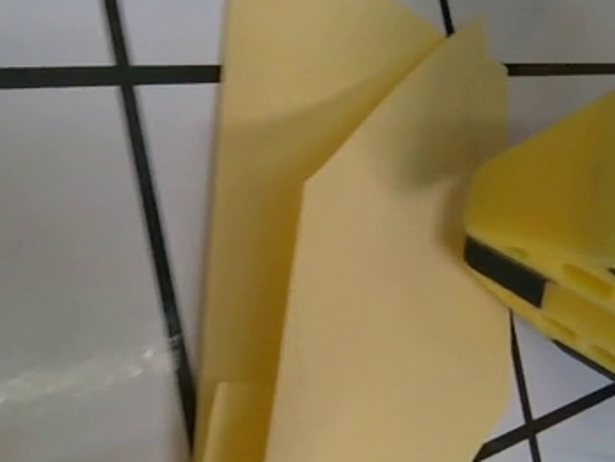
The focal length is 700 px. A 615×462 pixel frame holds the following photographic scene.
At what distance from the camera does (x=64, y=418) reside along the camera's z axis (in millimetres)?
118

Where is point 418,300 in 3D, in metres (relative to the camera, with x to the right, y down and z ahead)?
(0.027, 0.017, 0.175)

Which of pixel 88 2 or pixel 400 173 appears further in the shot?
pixel 400 173

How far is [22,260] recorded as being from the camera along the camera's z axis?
4.65 inches

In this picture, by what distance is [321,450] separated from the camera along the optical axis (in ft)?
0.50

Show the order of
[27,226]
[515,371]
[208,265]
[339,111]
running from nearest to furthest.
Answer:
1. [27,226]
2. [208,265]
3. [339,111]
4. [515,371]

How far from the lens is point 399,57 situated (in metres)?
0.18

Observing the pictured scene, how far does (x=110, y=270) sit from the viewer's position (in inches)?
5.04

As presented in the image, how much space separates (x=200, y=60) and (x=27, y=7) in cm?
3.7

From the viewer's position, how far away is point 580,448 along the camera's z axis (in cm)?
20.7

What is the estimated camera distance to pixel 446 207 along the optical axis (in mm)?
186

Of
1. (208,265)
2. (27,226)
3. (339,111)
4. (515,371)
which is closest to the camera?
(27,226)

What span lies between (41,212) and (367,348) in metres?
0.08

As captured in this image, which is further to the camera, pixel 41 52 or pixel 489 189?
pixel 489 189

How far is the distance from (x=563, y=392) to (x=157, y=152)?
0.453 feet

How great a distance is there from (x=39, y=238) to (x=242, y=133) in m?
0.05

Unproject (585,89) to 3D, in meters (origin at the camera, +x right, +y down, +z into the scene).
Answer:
(0.089, -0.046, 0.237)

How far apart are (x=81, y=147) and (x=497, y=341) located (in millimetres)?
121

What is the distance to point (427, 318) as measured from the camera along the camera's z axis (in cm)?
17.7

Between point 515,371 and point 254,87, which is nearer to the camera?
point 254,87

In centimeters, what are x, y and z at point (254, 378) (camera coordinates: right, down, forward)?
(-1.1, 3.1, 14.3)

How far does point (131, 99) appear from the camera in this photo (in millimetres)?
136

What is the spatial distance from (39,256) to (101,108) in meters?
0.03
